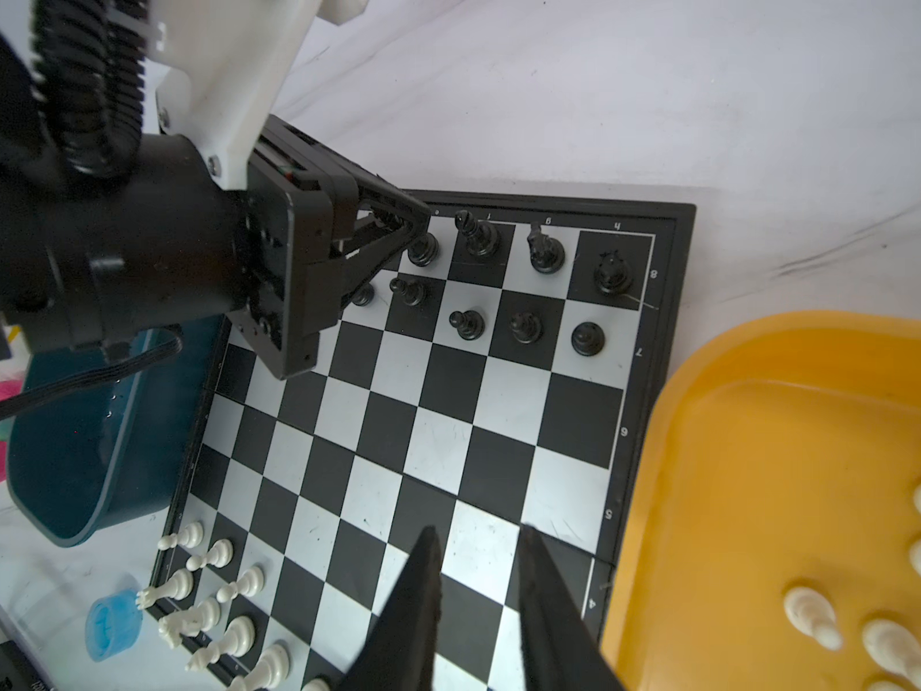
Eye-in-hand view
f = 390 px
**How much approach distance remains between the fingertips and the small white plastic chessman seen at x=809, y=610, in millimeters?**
24 millimeters.

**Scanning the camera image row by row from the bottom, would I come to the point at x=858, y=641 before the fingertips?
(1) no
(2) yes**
2

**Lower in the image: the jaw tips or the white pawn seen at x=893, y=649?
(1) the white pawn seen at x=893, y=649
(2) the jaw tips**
1

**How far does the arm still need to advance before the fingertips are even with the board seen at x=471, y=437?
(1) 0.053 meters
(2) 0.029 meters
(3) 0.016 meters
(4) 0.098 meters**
4

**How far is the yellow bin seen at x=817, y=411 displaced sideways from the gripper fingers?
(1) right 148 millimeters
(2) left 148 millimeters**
1

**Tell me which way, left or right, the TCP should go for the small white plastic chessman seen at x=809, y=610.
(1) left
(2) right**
2

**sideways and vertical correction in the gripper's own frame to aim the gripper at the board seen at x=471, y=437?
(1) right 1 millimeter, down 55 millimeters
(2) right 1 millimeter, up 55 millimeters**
1

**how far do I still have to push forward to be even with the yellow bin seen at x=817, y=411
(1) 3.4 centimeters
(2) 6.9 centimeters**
2

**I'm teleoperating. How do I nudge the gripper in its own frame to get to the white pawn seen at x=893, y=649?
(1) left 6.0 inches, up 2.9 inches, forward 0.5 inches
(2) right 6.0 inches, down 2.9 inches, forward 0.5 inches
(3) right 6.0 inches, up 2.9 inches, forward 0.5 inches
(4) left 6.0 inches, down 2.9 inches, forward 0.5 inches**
2

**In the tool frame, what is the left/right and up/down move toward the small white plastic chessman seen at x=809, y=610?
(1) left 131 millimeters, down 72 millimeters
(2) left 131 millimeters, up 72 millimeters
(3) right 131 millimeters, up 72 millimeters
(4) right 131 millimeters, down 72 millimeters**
4

